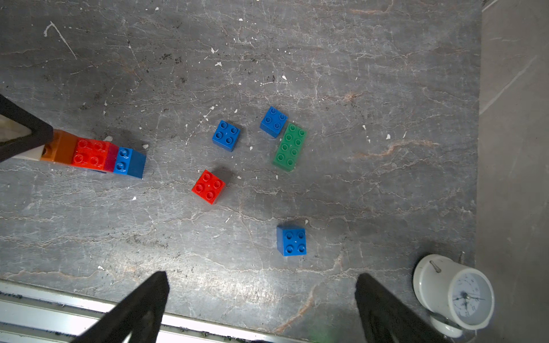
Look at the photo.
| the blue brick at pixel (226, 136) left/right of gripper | left |
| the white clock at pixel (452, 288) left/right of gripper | right |
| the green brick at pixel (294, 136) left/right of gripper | right |
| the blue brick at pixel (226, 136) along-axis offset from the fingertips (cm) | 21.2 |
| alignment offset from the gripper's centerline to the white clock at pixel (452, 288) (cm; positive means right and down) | 25.3, 16.0 |
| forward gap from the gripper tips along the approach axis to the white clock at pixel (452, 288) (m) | 0.106 |
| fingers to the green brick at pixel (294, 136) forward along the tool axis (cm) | 22.6 |
